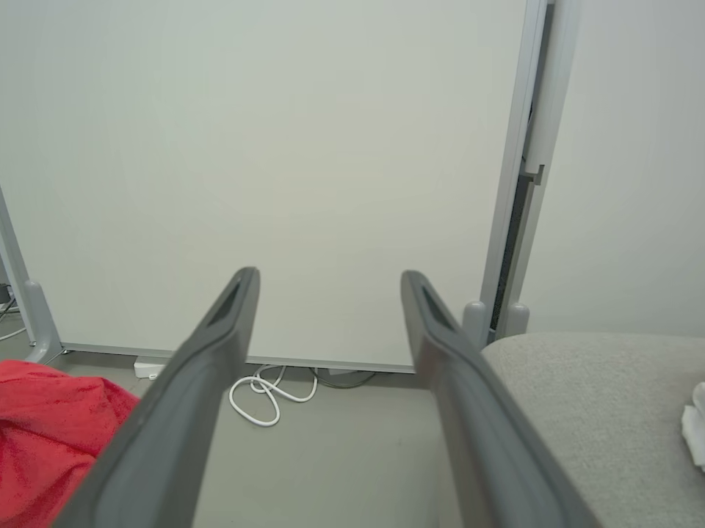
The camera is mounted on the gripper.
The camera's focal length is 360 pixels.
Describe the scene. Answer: Two grey gripper fingers point toward large white panels standing on a grey floor. A red cloth lies on the left, and a light grey upholstered surface is on the right with something white at its edge. Some cables lie on the floor by the base of the panels.
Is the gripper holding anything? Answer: No, there is nothing between the gripper's fingers.
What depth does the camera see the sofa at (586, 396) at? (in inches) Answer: Approx. 12.6 in
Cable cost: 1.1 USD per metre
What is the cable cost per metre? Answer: The cable costs 1.1 USD per metre.
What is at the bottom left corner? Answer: It is a piece of red fabric.
